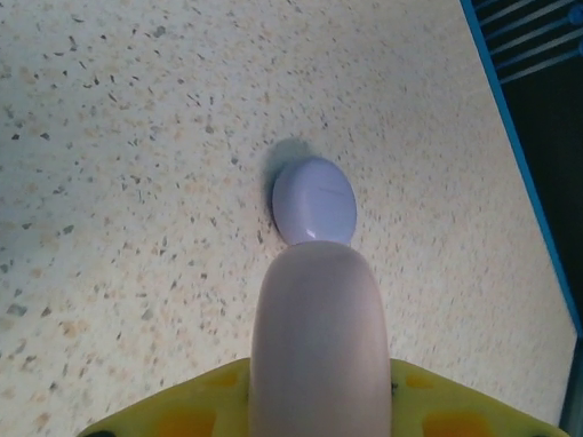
point (441, 350) camera range ... 29.3 centimetres
point (56, 60) camera range ... 15.6 centimetres
point (377, 335) camera range ... 6.4 centimetres
